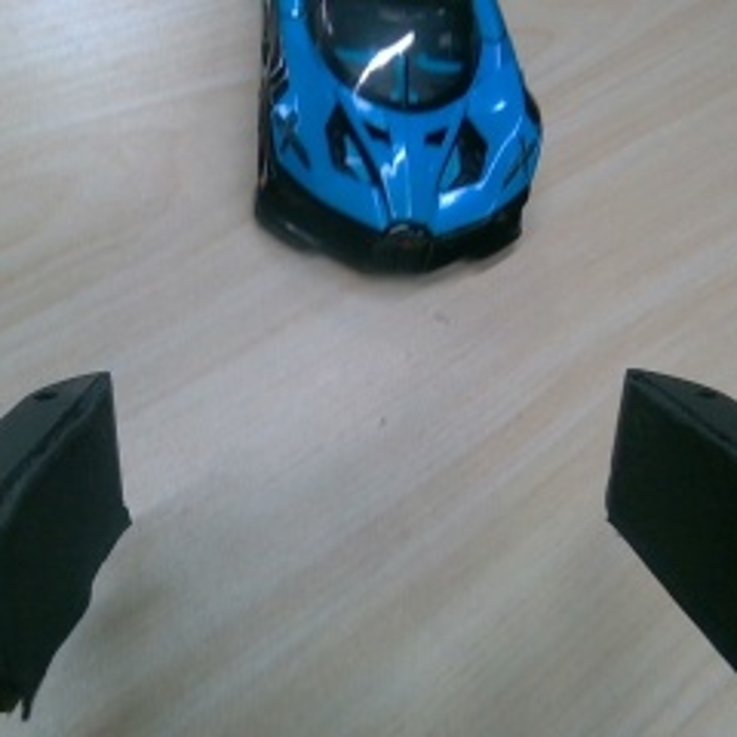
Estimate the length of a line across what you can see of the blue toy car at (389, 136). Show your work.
Real size ≈ 6.7 cm
Endpoints: (259, 136), (538, 136)
Apparent size = 538 - 259 = 279 px
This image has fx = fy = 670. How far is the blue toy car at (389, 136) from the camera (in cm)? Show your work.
Depth = focal length · real size / apparent size = 670 · 6.7 / 279 = 16.1 cm
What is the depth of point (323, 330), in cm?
15.4
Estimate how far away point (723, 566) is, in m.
0.074
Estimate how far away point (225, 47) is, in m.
0.192
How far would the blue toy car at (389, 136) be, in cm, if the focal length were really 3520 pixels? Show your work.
Depth = focal length · real size / apparent size = 3520 · 6.7 / 279 = 84.5 cm
